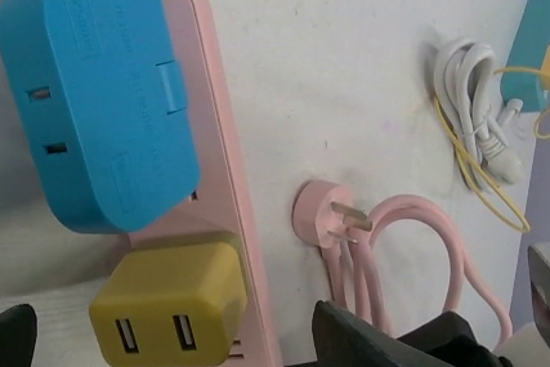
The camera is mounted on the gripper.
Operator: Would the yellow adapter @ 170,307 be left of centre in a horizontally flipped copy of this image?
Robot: No
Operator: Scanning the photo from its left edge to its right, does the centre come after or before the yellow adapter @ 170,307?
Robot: After
